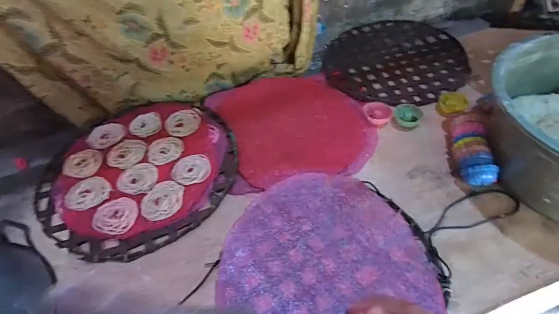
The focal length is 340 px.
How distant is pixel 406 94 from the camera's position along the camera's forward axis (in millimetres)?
841

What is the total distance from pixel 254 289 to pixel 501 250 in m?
0.413

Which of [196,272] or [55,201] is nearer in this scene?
[196,272]

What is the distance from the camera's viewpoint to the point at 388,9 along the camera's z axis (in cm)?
108.6

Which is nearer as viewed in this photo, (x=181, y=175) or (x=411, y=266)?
(x=411, y=266)

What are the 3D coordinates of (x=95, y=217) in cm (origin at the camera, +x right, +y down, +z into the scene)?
(-33.8, 11.2, 62.1)

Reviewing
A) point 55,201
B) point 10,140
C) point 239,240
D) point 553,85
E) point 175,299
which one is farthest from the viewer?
point 10,140

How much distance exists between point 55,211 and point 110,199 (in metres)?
0.104

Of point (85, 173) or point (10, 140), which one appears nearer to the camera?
point (85, 173)

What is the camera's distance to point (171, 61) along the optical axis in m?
0.831

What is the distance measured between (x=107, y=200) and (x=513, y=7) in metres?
1.426

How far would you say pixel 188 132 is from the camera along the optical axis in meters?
0.763

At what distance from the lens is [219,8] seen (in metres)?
0.772

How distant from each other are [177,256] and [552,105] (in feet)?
2.603

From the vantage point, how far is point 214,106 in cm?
83.6

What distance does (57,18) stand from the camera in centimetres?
66.4

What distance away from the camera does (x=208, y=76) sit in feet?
2.986

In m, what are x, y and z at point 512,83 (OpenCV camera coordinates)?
(0.473, -0.150, 0.687)

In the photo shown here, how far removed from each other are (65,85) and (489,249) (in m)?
0.904

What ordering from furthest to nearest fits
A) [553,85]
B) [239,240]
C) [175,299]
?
[553,85]
[239,240]
[175,299]

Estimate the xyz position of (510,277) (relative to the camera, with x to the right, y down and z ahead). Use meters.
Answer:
(0.362, 0.189, 0.530)

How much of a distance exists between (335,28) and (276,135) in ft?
1.760

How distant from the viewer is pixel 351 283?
53.6 cm
